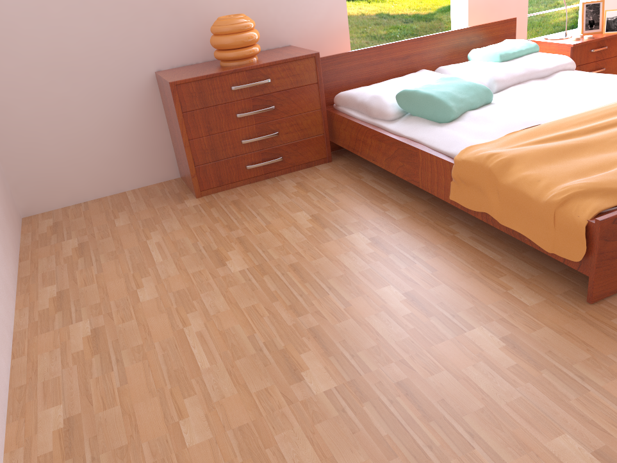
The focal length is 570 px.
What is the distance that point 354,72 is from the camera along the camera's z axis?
3331 mm

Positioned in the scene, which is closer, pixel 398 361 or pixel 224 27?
pixel 398 361

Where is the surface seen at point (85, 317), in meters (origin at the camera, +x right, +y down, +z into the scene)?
(-0.83, 0.32, 2.12)

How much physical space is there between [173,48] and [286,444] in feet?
7.82

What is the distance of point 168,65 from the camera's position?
315 centimetres

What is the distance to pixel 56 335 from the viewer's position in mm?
2034

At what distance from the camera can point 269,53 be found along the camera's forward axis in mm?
3201

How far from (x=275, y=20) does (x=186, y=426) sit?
8.11ft

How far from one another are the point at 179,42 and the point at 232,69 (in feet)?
1.51

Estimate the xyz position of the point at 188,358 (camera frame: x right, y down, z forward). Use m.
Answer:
(-0.38, 0.40, 1.82)

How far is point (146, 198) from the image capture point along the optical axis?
316cm

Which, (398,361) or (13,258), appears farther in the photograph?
(13,258)

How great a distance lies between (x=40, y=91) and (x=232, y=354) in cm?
196

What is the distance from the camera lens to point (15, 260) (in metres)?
2.55

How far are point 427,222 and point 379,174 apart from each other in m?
0.64

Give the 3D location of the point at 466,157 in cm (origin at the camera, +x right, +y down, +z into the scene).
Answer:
(61, -29, 219)

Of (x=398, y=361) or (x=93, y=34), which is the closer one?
(x=398, y=361)

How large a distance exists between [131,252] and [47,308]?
0.46m

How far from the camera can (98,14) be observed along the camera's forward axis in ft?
9.60

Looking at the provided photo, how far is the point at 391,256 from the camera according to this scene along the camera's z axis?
2226mm

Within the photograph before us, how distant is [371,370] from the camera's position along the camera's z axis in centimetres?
165

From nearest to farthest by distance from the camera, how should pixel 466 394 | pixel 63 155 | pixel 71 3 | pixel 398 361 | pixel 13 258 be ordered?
pixel 466 394 → pixel 398 361 → pixel 13 258 → pixel 71 3 → pixel 63 155

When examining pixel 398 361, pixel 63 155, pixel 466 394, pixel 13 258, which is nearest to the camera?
pixel 466 394
